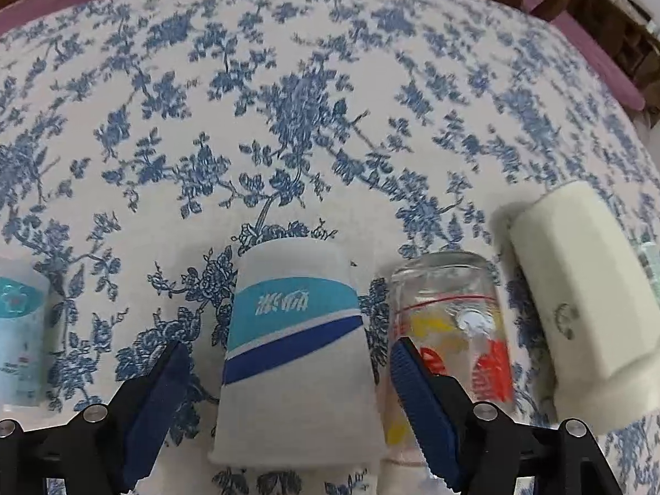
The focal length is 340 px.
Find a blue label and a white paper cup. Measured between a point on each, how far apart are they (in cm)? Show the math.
Blue label: pixel (273, 305), depth ≈ 11.8 cm
White paper cup: pixel (298, 398), depth ≈ 10.1 cm
Difference across the image ≈ 2.9 cm
Depth difference = 11.8 - 10.1 = 1.7 cm
Distance = √(difference across the image² + depth difference²) = √(2.9² + 1.7²) = 3.4 cm
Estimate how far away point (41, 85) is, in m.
0.234
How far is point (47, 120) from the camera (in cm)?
21.6
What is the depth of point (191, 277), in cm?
17.8
